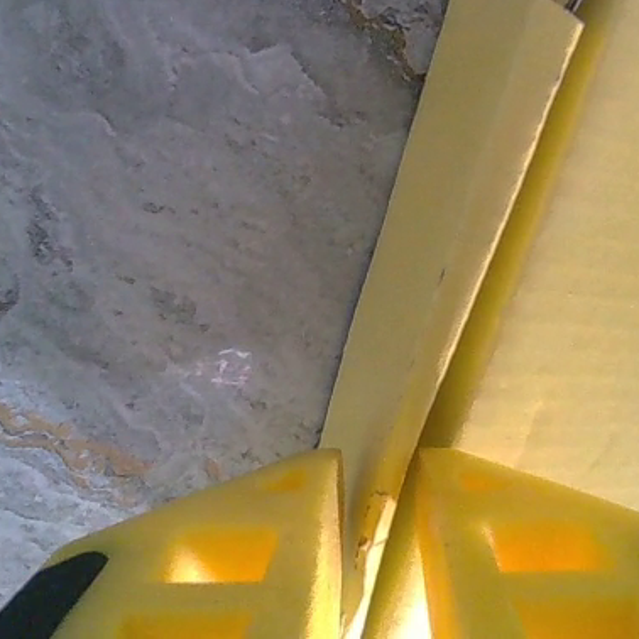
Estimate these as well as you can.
### How far am I from the close yellow thin-cardboard paper box at <633, 293>, measured at the fingertips? Roughly is fine. Tell me briefly.
roughly 4 cm

